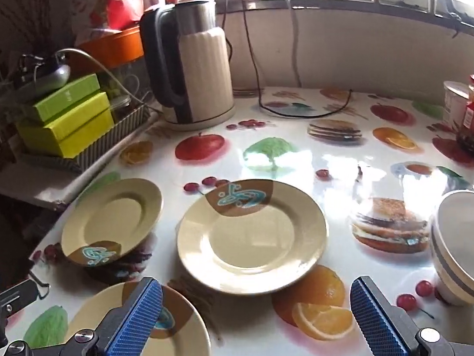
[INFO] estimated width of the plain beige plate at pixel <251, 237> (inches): 5.8
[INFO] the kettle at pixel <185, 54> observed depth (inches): 14.9
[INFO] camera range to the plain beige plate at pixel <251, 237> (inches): 10.5
